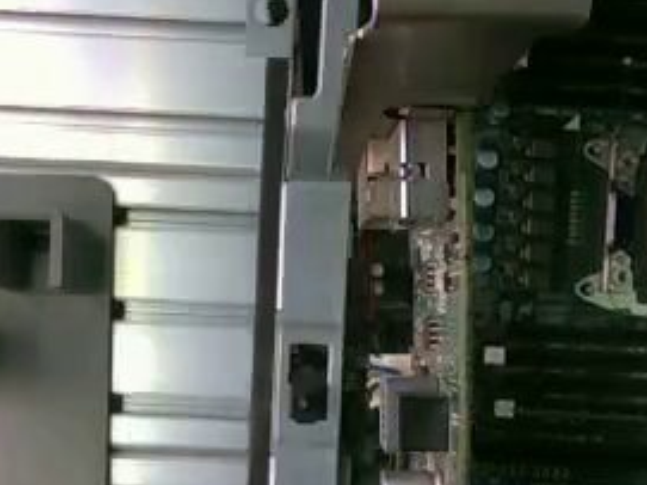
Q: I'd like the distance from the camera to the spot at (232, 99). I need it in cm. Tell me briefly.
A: About 40.9 cm from the camera.
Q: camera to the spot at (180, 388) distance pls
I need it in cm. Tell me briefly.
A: Depth: 39.6 cm.
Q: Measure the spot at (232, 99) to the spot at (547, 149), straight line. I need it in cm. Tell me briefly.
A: Around 13.2 cm.
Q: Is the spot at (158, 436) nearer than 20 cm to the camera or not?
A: no
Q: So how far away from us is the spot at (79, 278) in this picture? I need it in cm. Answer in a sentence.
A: It's 38.8 cm away.
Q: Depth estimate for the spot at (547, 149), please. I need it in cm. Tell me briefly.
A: 38.4 cm or so.
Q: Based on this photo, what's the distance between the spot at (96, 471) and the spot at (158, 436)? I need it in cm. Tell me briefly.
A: Just about 3.0 cm.
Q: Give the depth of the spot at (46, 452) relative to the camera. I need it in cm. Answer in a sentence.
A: That's 38.9 cm.
